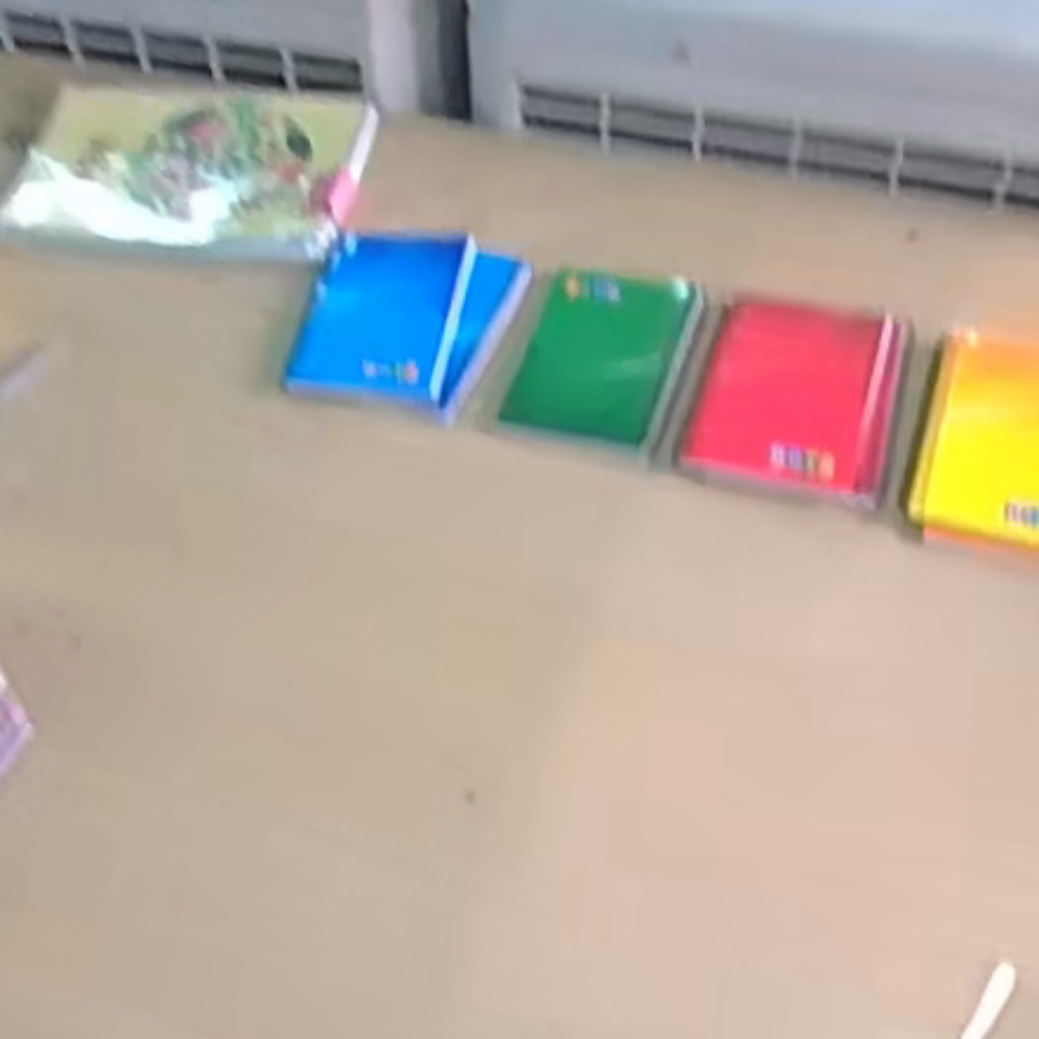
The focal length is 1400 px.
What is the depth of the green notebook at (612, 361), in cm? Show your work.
Edge pixels: (634, 276), (570, 439)
True size ≈ 9.4 cm
Size in the image = √((634 − 570)² + (439 − 276)²) = 175 px
Depth = focal length × true size / size in the image = 1400 × 9.4 / 175 = 75.2 cm
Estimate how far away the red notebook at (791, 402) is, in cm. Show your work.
Edge pixels: (698, 386), (893, 419)
True size ≈ 10.1 cm
Size in the image = √((893 − 698)² + (419 − 386)²) = 198 px
Depth = focal length × true size / size in the image = 1400 × 10.1 / 198 = 71.4 cm
